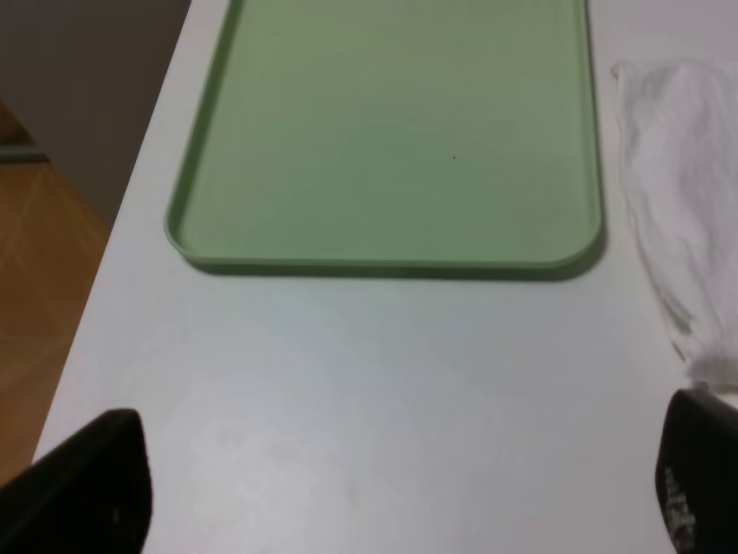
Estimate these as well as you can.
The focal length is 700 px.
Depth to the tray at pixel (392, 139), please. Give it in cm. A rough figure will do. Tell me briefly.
44 centimetres.

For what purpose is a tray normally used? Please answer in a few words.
Carrying or holding items

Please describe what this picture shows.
A shallow green tray and a white cloth rest on a white tabletop, with two dark gripper fingers visible at the lower corners and a brown floor at the left.

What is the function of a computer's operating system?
It manages the computer's hardware and provides services to the programs that run on it.

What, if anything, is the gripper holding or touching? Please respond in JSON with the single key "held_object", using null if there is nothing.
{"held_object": null}

